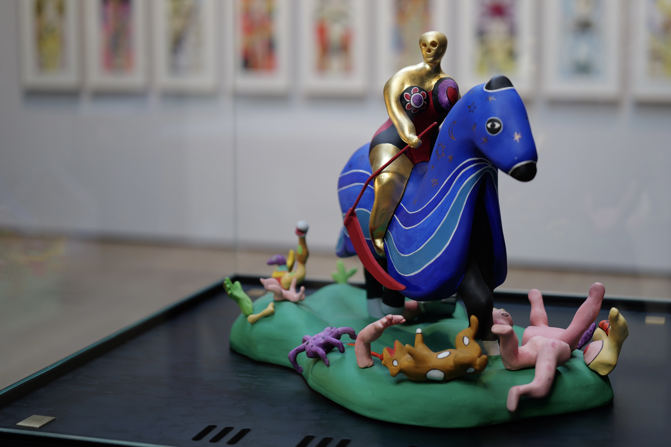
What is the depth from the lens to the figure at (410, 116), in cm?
121.3
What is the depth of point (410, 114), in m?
1.155
